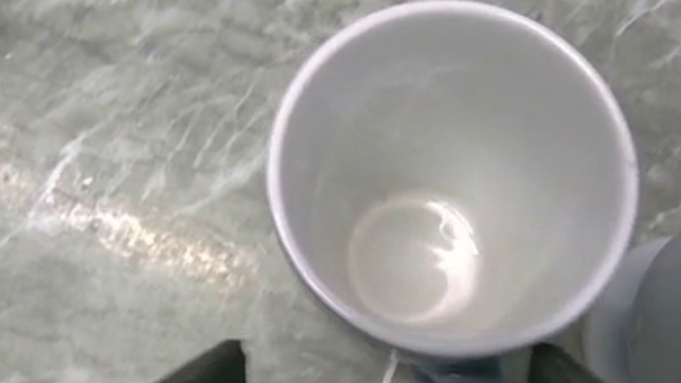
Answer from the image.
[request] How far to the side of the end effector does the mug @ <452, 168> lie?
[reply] Right: 1.4 cm
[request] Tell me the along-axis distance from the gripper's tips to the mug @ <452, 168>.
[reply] 4.6 cm
